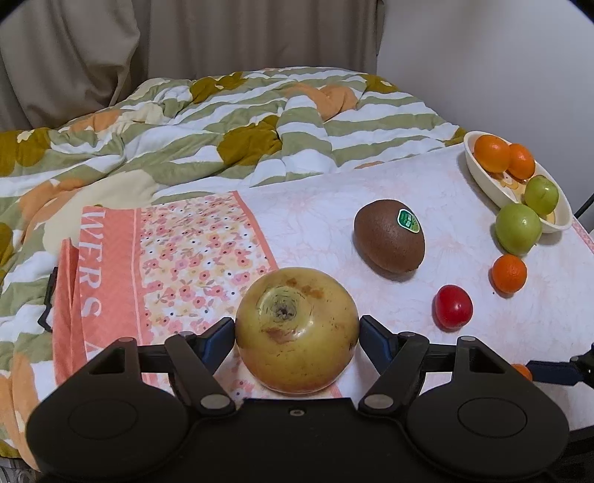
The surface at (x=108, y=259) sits 20.8 centimetres from the camera.
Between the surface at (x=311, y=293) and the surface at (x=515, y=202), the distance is 26.6 centimetres.
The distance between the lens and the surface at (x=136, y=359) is 7.8 centimetres.
